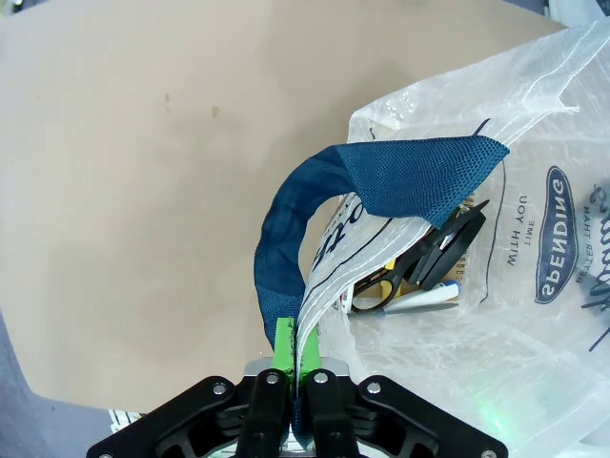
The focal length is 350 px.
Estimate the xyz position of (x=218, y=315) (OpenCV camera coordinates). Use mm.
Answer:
(-94, 93, 396)

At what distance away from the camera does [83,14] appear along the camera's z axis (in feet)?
0.982

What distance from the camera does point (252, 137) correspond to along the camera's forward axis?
0.363 meters

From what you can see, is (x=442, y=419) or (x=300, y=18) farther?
(x=300, y=18)

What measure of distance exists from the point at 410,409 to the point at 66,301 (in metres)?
0.429

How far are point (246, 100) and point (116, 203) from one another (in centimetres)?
18.5

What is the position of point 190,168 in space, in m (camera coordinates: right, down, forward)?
(-0.117, -0.074, 0.359)

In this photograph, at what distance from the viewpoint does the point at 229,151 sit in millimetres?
362

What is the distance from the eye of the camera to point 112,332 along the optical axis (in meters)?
0.380

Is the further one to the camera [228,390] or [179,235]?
[179,235]

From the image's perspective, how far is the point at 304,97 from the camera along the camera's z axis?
362 mm

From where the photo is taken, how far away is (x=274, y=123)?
0.363 metres

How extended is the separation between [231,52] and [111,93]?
0.144 metres

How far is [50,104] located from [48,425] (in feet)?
6.421

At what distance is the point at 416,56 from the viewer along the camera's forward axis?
0.368 m

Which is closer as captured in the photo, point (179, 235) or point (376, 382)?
point (376, 382)

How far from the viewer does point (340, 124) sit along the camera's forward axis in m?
0.373

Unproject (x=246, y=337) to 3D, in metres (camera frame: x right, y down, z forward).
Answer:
(-0.063, 0.123, 0.406)

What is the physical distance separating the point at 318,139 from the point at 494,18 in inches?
13.00

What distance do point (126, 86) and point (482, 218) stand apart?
0.414 m

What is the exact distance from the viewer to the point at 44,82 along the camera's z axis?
1.012 ft
